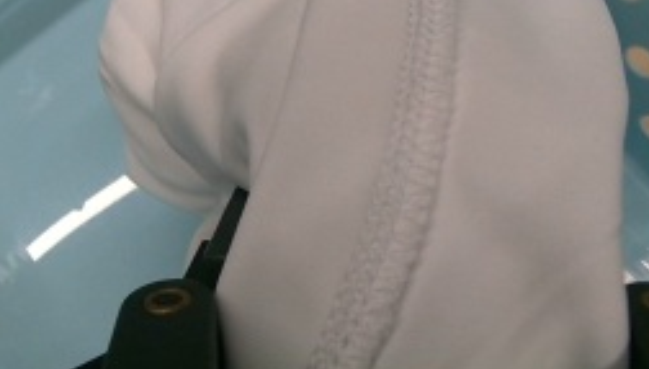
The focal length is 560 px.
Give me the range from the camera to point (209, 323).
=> 2.8 inches
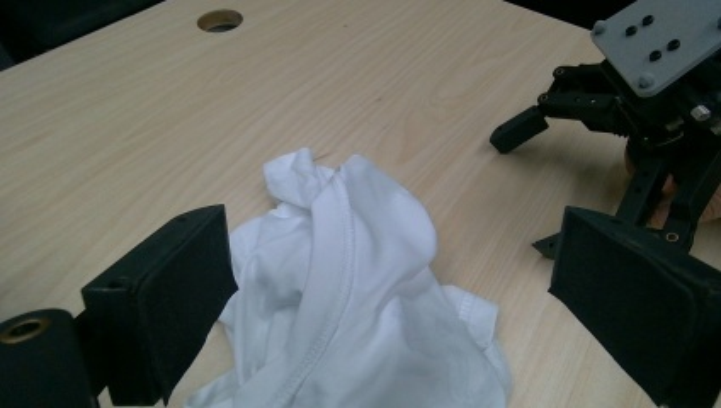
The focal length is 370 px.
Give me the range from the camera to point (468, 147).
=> 12.0 inches
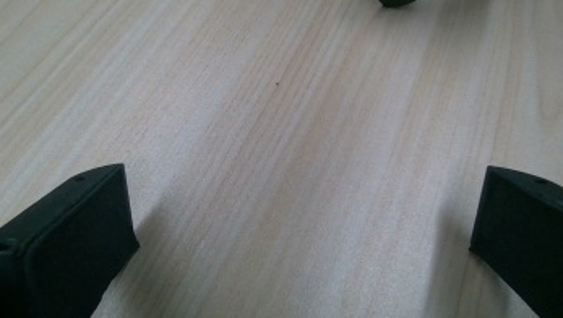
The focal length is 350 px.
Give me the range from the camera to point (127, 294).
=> 3.5 inches
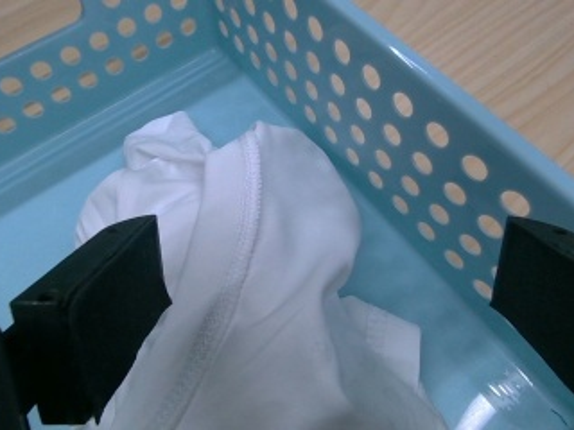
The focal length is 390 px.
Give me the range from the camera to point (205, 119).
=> 8.4 inches
